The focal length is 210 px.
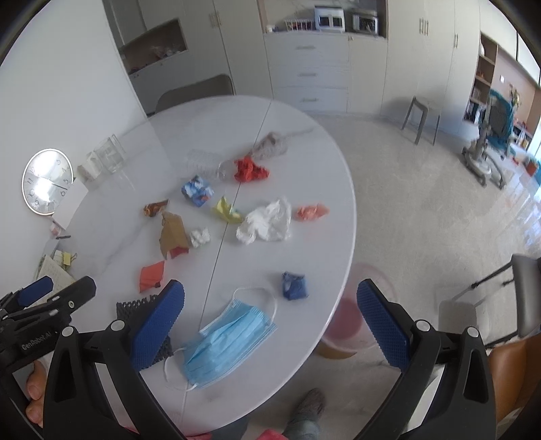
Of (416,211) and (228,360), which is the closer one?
(228,360)

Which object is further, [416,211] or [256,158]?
[416,211]

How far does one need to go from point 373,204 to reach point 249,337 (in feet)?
4.154

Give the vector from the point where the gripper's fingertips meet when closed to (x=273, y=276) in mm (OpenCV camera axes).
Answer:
(5, 47, 198)

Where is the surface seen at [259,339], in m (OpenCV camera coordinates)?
(-0.015, 0.169, 0.270)

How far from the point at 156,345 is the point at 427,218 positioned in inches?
61.76

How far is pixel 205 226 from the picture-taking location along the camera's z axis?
402 millimetres

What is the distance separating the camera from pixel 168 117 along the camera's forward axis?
798 millimetres

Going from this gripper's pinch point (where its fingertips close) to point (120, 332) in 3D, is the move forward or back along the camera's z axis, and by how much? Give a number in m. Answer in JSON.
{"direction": "back", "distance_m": 0.067}

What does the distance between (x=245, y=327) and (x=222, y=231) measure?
0.188 metres

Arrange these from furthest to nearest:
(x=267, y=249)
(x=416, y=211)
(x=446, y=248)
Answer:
(x=416, y=211) → (x=446, y=248) → (x=267, y=249)

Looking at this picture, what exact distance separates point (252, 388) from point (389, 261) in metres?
1.070

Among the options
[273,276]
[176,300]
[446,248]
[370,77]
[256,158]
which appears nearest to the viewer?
[176,300]

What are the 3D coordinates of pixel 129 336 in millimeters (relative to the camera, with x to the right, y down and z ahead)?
(-58, 47, 63)

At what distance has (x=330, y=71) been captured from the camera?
158.0 centimetres

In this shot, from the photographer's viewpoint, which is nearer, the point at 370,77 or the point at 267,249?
the point at 267,249

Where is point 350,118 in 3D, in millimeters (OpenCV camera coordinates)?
(869, -1121, 1911)

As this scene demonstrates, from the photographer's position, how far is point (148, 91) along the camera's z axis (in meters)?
1.885

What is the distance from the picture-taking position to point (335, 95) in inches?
70.63

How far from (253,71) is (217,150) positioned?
1751 millimetres

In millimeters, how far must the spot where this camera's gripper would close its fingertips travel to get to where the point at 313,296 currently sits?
197

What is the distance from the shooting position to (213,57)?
61.61 inches

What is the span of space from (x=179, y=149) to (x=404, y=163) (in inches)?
67.31

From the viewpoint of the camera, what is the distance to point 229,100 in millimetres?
775

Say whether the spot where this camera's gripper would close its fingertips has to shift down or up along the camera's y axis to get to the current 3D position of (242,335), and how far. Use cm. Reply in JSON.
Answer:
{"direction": "down", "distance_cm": 11.9}

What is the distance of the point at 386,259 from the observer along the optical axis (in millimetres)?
1046

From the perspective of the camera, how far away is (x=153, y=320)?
79mm
